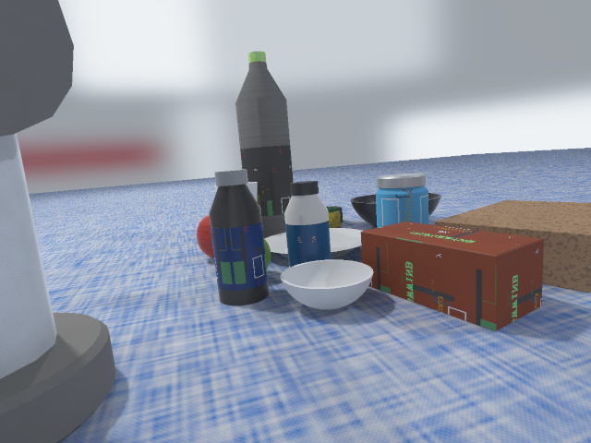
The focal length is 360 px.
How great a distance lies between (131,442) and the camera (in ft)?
0.578

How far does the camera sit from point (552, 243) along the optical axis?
0.317 metres

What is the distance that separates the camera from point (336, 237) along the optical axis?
55.1 centimetres

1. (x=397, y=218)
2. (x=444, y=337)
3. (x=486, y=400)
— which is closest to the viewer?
(x=486, y=400)

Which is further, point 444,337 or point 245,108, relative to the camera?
point 245,108

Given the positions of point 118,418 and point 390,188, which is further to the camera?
point 390,188

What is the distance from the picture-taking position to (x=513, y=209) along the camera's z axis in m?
0.437

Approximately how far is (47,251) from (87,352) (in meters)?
0.586

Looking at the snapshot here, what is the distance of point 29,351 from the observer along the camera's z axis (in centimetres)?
19.0

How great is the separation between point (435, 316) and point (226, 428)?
0.588 feet

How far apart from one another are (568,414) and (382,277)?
17.9 centimetres

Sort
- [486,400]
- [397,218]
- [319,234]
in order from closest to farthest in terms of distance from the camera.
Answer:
[486,400]
[319,234]
[397,218]

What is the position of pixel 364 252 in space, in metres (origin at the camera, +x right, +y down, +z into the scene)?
(0.067, 0.030, 0.356)

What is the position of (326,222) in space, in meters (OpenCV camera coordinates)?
(0.033, 0.001, 0.384)

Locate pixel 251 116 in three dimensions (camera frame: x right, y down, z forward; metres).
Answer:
(-0.071, -0.170, 0.590)

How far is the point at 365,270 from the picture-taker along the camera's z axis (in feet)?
1.093

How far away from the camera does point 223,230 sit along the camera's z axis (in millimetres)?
326

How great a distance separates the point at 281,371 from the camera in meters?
0.226

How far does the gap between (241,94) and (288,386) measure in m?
0.503

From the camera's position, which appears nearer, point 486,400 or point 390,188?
point 486,400

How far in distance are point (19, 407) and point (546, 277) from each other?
0.385m

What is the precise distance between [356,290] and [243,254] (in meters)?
0.107

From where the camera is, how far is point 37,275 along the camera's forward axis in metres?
0.200
